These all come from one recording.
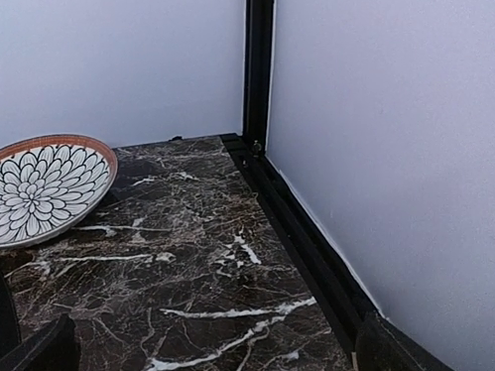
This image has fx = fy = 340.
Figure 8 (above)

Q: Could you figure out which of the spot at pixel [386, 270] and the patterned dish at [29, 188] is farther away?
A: the patterned dish at [29, 188]
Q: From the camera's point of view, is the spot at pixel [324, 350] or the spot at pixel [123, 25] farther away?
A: the spot at pixel [123, 25]
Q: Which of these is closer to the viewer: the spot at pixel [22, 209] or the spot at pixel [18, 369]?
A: the spot at pixel [18, 369]
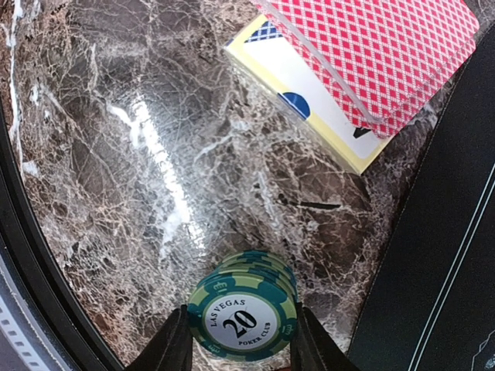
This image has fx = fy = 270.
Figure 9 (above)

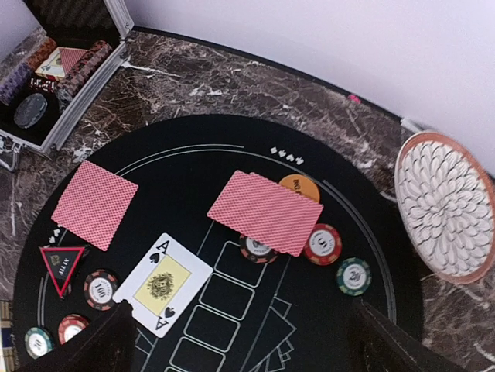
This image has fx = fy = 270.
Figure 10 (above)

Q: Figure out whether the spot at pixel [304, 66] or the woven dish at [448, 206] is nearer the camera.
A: the woven dish at [448, 206]
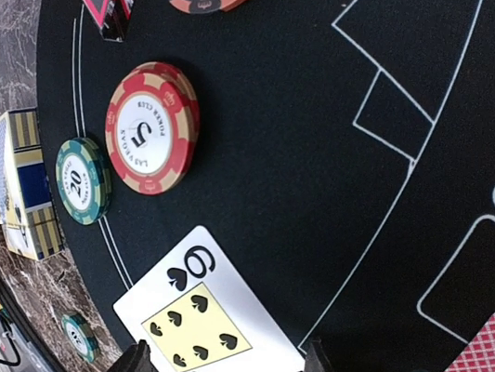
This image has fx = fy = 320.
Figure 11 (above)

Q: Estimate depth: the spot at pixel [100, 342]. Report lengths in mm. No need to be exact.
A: 178 mm
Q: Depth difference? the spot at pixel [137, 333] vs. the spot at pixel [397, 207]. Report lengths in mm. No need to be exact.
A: 71 mm
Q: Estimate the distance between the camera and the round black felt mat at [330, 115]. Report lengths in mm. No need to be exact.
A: 77 mm
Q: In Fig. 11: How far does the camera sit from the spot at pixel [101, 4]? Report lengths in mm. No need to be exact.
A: 95 mm
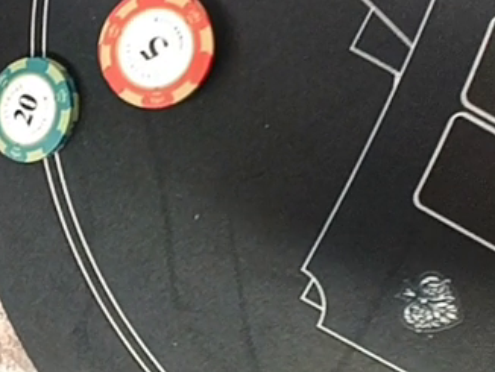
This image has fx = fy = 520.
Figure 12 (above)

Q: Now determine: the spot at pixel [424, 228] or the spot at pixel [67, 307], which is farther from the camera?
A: the spot at pixel [67, 307]
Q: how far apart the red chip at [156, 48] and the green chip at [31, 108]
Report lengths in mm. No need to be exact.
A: 56 mm
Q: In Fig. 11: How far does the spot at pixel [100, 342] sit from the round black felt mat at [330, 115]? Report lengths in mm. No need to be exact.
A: 198 mm
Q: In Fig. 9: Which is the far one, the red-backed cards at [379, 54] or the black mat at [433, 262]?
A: the black mat
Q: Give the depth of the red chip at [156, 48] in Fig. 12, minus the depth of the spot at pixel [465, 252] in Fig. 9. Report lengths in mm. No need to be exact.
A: 64 mm
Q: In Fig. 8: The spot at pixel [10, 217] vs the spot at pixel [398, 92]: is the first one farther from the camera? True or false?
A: true
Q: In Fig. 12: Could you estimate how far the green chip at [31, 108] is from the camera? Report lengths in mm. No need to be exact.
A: 180 mm
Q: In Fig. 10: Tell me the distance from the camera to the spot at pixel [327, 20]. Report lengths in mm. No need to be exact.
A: 292 mm
